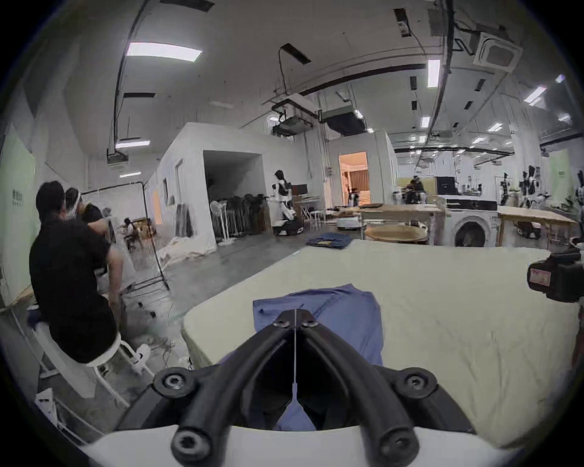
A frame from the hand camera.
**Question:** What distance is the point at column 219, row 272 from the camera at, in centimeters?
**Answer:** 231.9

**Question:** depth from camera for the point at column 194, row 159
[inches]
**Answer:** 132.7

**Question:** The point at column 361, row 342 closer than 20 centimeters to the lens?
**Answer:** no

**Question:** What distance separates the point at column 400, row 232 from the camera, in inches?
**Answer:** 68.2

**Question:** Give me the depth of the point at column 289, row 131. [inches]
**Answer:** 218.9

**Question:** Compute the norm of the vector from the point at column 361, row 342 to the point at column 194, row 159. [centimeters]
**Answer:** 436.9

